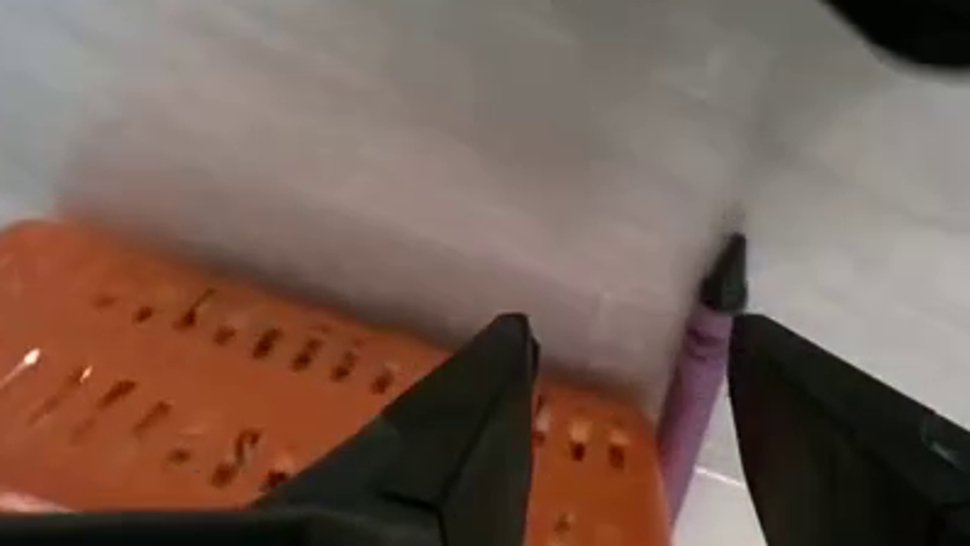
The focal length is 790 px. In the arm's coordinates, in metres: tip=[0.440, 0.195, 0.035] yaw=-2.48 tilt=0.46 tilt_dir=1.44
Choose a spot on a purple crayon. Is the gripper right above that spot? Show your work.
Purple crayon: at (695, 369)
Spot straight below the gripper: (672, 243)
Error right in the image: about 0.008 m
Error up in the image: about -0.021 m
Image right, in the arm's axes = (cos(yaw), sin(yaw)) = (cos(-2.48), sin(-2.48)) = (-0.789, -0.614)
Image up, in the arm's axes = (-sin(yaw), cos(yaw)) = (0.614, -0.789)
Move = error right * image right + error up * image up = 0.008 * (-0.789, -0.614) + (-0.021) * (0.614, -0.789) = (-0.019, 0.012) m
New position = tip + move = (0.440, 0.195) + (-0.019, 0.012) = (0.421, 0.207) m
Distance to move = sqrt((-0.019)^2 + 0.012^2) = 0.022 m
Lined up (within 0.02 m)? 0.022 >= 0.02, so no
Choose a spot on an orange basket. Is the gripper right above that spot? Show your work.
Orange basket: at (137, 379)
Spot straight below the gripper: (672, 243)
Error right in the image: about -0.080 m
Error up in the image: about -0.020 m
Image right, in the arm's axes = (cos(yaw), sin(yaw)) = (cos(-2.48), sin(-2.48)) = (-0.789, -0.614)
Image up, in the arm's axes = (-sin(yaw), cos(yaw)) = (0.614, -0.789)
Move = error right * image right + error up * image up = -0.080 * (-0.789, -0.614) + (-0.020) * (0.614, -0.789) = (0.051, 0.065) m
New position = tip + move = (0.440, 0.195) + (0.051, 0.065) = (0.491, 0.260) m
Distance to move = sqrt(0.051^2 + 0.065^2) = 0.083 m
Lined up (within 0.02 m)? 0.083 >= 0.02, so no
